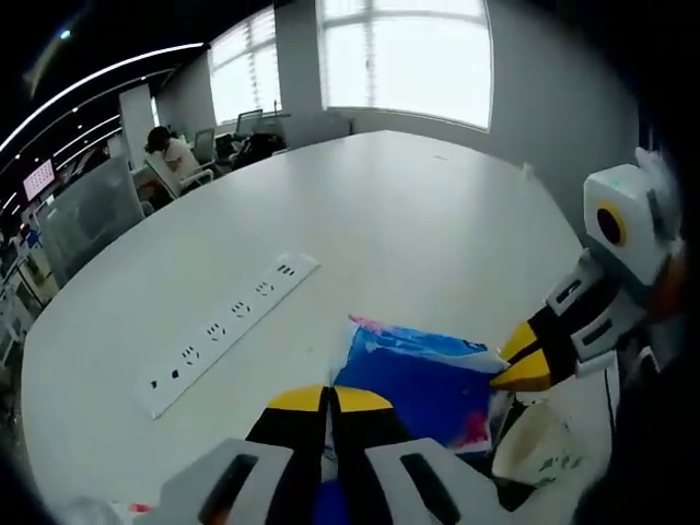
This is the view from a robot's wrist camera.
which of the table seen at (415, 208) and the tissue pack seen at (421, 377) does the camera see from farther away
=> The table
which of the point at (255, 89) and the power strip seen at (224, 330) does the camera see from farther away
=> The point at (255, 89)
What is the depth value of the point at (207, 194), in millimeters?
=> 604 millimeters
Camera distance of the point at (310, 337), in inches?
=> 9.8 inches
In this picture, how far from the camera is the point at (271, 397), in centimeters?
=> 19.9 centimeters
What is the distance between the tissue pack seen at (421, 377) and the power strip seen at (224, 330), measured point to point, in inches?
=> 9.1 inches
